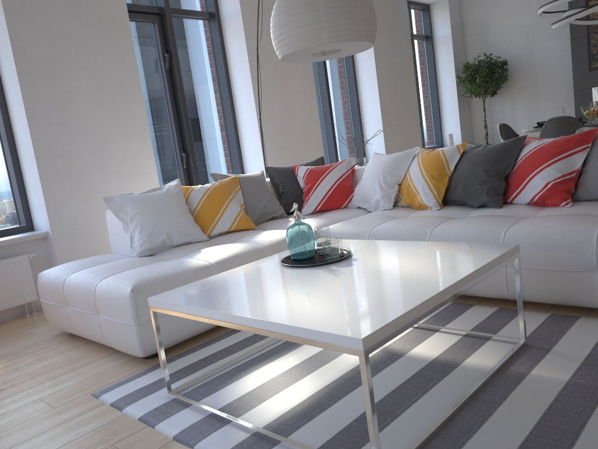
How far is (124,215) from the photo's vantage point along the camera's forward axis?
11.0ft

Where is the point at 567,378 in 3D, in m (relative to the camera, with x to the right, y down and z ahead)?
(0.96, 0.55, 1.86)

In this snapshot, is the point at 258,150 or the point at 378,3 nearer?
the point at 258,150

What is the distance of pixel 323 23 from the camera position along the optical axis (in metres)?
2.64

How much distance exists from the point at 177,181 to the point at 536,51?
6.90 meters

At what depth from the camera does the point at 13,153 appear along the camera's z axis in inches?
161

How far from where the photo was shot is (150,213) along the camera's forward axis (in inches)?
131

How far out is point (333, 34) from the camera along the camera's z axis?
2658 mm

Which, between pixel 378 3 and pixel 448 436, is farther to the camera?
pixel 378 3

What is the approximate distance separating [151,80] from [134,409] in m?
3.79

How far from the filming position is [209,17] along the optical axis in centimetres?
554

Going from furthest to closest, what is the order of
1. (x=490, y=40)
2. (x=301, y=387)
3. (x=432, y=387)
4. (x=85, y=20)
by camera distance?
(x=490, y=40) > (x=85, y=20) > (x=301, y=387) > (x=432, y=387)

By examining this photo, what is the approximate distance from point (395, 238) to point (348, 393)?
122cm

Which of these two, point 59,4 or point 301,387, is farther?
point 59,4

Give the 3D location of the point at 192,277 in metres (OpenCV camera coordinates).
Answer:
(-0.56, 0.28, 2.72)

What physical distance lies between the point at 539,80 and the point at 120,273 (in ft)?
25.1

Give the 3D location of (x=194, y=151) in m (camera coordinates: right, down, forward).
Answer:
(-1.08, -0.75, 5.32)

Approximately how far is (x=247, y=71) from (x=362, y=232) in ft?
9.73

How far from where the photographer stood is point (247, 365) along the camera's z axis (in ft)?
7.82

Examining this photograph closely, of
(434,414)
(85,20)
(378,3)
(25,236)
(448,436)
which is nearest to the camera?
(448,436)

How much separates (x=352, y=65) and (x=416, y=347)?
222 inches

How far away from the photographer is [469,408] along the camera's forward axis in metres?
1.75

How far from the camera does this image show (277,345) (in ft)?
8.45
